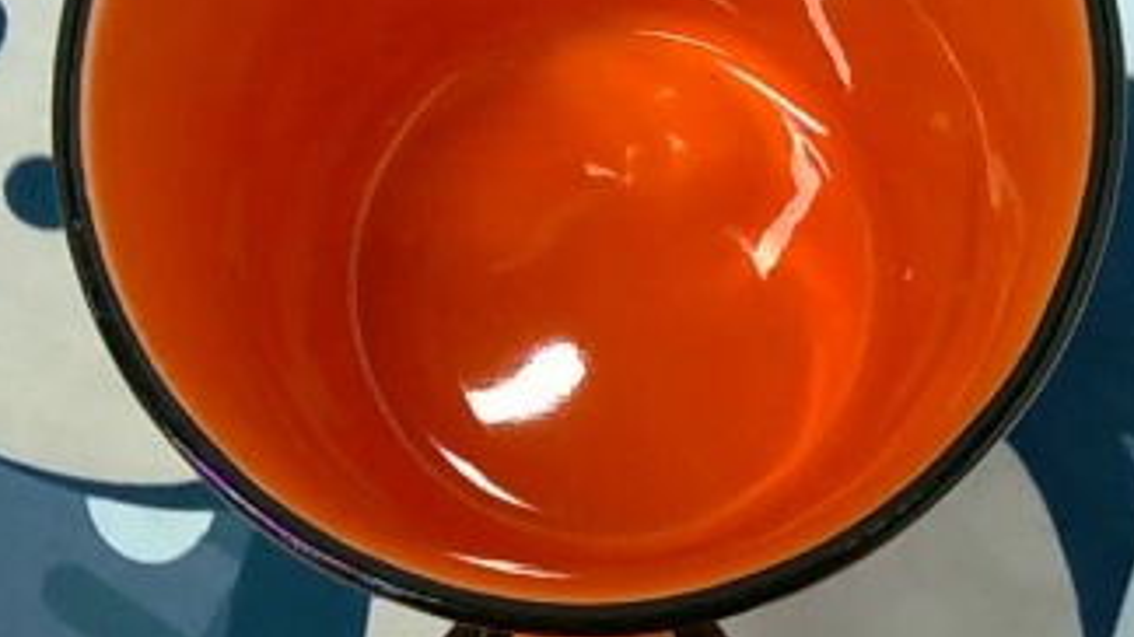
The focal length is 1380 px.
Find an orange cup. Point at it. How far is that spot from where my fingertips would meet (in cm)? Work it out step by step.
Where the fingertips would meet: pixel (587, 636), depth ≈ 14.9 cm
Orange cup: pixel (600, 236), depth ≈ 15.7 cm
Ahead = object depth - fingertip depth = 15.7 - 14.9 = 0.8 cm
Right of the fingertips ≈ 0.1 cm
Down from the fingertips ≈ -4.4 cm
Straight-line distance = √(ahead² + right² + down²) = √(0.8² + 0.1² + (-4.4)²) = 4.5 cm
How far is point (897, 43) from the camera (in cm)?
13.6
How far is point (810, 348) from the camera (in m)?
0.153
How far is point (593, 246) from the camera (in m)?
0.157
